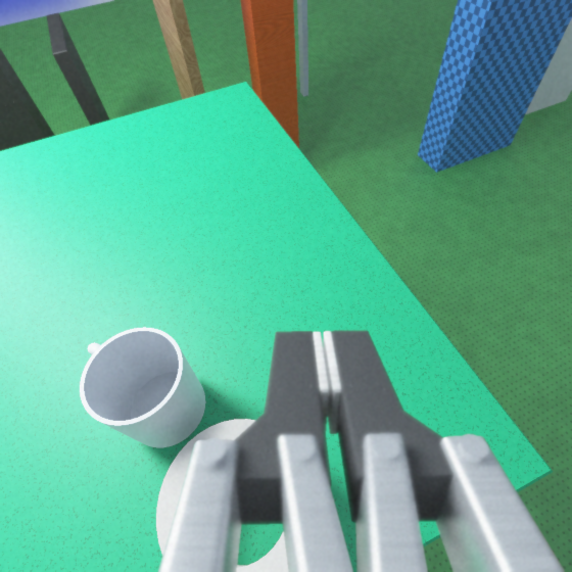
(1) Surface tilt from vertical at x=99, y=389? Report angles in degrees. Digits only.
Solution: 1
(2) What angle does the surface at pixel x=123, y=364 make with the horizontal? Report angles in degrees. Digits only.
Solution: 88
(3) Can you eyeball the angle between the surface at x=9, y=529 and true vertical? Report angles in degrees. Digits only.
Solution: 90
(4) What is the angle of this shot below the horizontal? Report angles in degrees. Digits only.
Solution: 55
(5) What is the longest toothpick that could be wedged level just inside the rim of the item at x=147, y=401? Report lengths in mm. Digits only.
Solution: 72
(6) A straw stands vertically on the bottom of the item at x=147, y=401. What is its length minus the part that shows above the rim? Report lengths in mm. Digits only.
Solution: 82
